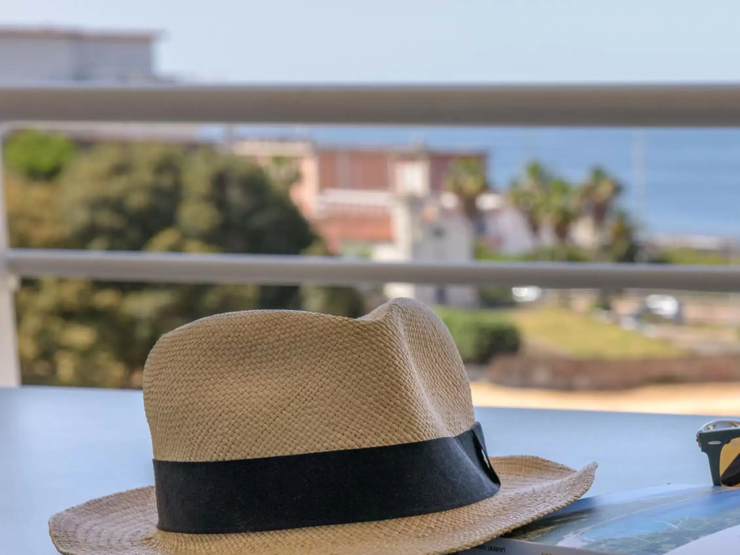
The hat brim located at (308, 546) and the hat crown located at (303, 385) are 9.5 cm apart.
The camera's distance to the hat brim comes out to 99.2 cm.
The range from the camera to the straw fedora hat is 101.0 cm.
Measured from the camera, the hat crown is 103.3 cm away.
